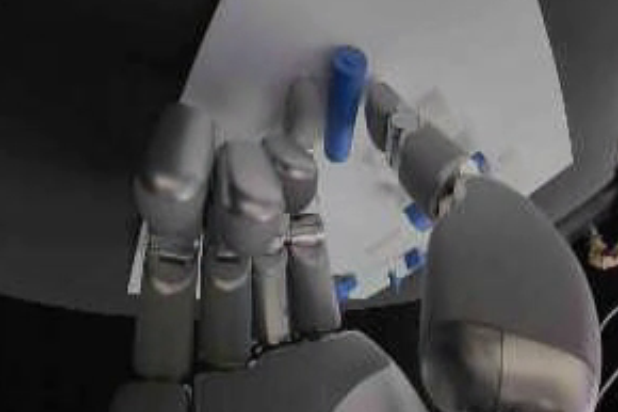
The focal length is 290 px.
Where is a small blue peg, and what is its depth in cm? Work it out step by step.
Location: (346, 105)
Opposite edges: (343, 161), (349, 46)
Size in pixels = √((349 - 343)² + (161 - 46)²) = 115 px
Physical size ≈ 5.1 cm
Depth = focal length × physical size / size in pixels = 290 × 5.1 / 115 = 12.9 cm
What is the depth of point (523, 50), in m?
0.135
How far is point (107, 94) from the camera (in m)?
0.107
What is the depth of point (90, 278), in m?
0.234
